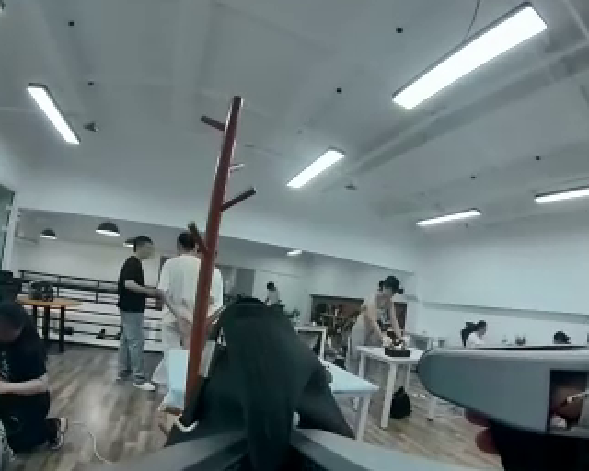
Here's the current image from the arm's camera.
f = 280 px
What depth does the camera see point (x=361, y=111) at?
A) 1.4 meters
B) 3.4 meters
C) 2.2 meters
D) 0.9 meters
B) 3.4 meters
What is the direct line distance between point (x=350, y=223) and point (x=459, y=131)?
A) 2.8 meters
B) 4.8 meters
A) 2.8 meters
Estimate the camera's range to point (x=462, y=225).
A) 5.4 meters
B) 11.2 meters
A) 5.4 meters
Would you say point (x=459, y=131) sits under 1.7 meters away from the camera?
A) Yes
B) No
B) No
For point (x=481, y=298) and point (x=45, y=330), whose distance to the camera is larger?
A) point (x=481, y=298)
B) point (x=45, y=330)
A) point (x=481, y=298)
